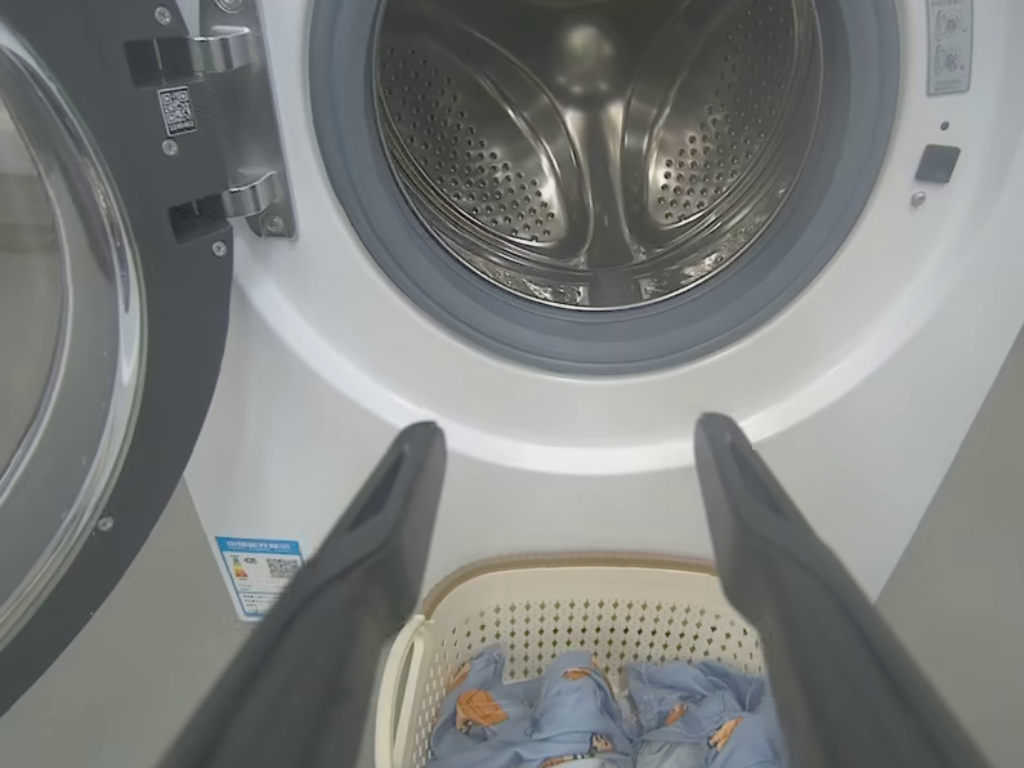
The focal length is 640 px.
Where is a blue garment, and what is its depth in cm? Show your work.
Location: (532, 724)
Opposite edges: (437, 720), (627, 728)
Size in pixels = √((627 − 437)² + (728 − 720)²) = 190 px
Real size ≈ 13.5 cm
Distance = focal length × real size / size in pixels = 640 × 13.5 / 190 = 45.5 cm
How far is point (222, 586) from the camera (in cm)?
59.0
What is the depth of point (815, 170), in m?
0.383
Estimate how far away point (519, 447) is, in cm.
46.9
